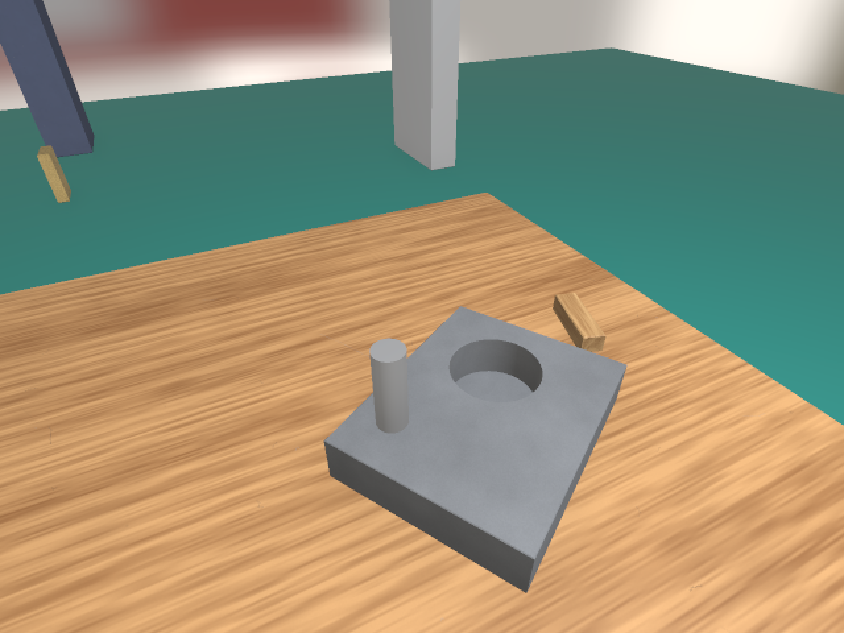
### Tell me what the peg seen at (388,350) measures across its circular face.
0.7 inches

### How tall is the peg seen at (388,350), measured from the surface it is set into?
1.9 inches

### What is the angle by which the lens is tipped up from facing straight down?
54°

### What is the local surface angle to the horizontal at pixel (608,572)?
0°

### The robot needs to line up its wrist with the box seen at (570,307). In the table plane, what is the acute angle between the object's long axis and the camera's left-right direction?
81°

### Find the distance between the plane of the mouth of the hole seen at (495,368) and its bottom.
1.0 inches

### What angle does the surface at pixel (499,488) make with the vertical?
90°

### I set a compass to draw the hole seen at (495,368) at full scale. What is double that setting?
2.1 inches

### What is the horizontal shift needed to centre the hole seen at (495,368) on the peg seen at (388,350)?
2.8 inches

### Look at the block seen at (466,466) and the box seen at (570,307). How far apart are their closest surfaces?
1.2 inches

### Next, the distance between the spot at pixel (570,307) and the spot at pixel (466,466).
6.8 inches

